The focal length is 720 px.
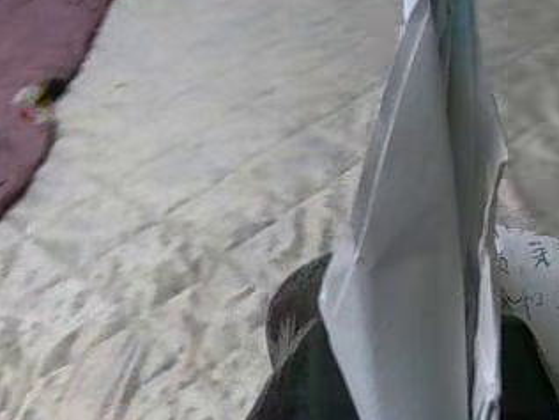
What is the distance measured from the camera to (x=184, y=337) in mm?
575

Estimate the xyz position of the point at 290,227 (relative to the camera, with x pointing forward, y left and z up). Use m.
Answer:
(0.653, -0.011, -0.017)

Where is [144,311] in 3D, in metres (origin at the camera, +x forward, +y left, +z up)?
(0.609, 0.112, -0.085)

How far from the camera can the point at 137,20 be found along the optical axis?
1.08 metres

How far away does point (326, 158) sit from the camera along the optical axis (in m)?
0.73

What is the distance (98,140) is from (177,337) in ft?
1.12

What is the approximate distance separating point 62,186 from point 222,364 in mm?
330

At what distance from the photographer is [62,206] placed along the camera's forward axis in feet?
2.48

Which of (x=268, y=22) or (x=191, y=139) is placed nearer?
(x=191, y=139)

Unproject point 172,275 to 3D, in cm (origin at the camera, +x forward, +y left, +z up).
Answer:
(63.7, 9.3, -5.8)

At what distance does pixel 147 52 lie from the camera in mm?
995

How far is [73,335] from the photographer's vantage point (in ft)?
1.98

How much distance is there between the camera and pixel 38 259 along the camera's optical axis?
69.5cm

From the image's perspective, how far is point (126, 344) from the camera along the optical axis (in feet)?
1.91

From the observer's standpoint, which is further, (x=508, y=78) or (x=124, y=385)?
(x=508, y=78)

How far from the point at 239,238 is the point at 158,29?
495 mm

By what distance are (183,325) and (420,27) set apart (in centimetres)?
53.9

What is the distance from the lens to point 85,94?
3.065 ft

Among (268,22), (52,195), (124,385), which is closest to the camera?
(124,385)

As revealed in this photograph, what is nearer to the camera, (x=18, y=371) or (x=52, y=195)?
(x=18, y=371)

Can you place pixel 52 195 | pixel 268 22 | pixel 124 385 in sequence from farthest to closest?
pixel 268 22 > pixel 52 195 > pixel 124 385

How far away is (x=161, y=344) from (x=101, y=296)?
0.09 meters

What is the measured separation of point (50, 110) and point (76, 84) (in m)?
0.07
